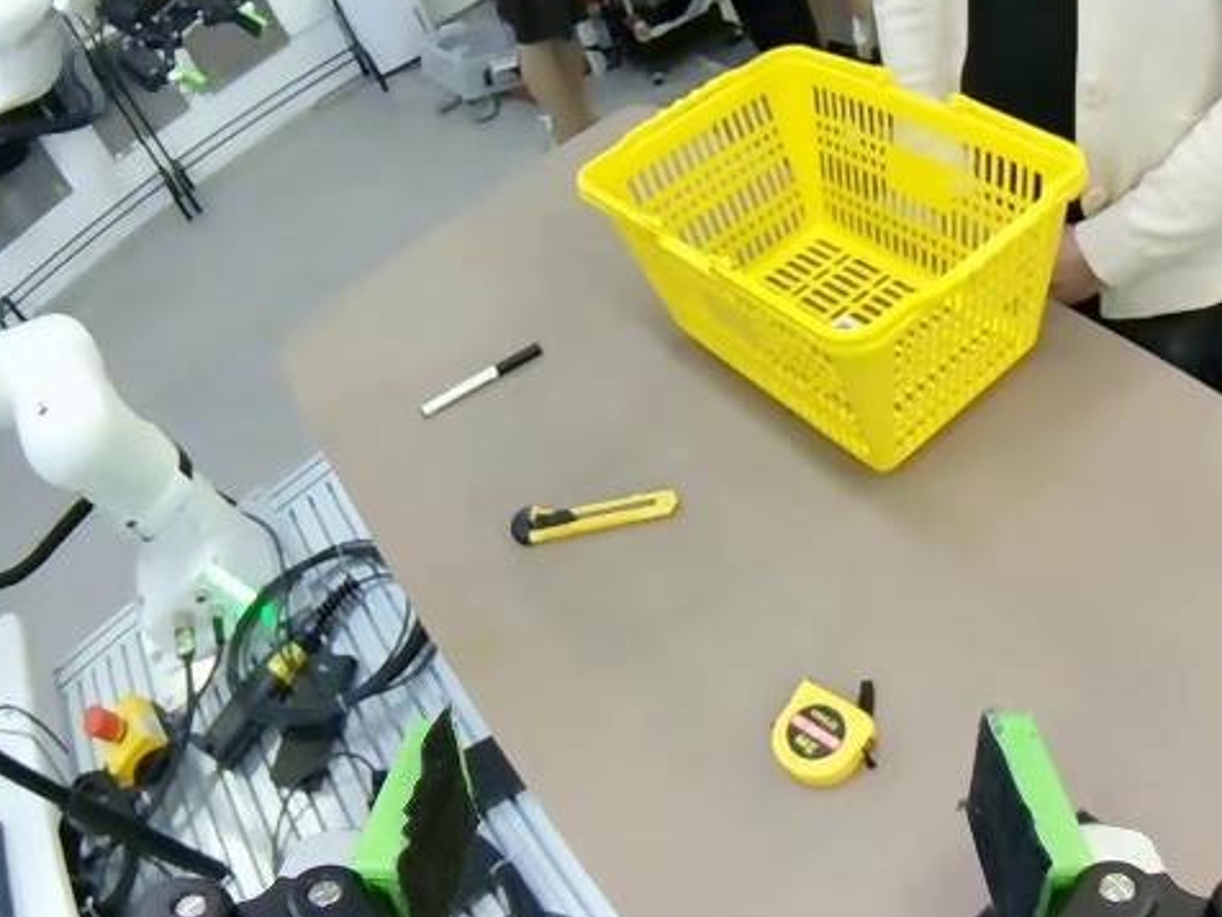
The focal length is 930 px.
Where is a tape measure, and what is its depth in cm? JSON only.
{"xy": [822, 730], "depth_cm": 57.5}
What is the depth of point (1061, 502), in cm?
66.0
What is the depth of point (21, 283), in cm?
347.0
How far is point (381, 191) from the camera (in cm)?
316.5
